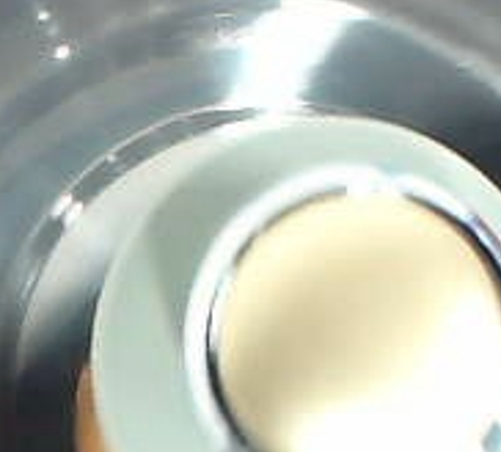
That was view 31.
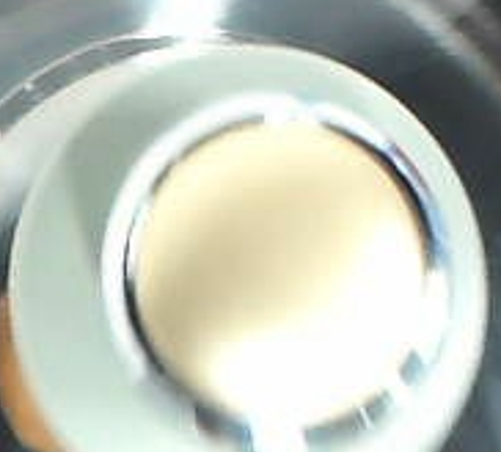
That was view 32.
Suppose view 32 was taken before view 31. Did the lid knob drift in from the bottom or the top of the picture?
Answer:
The top
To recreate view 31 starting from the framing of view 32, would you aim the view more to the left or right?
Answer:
Left
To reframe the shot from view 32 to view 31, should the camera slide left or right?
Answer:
Left
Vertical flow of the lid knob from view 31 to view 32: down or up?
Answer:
Up
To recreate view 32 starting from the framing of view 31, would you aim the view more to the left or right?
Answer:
Right
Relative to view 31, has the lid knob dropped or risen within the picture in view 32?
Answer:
Risen
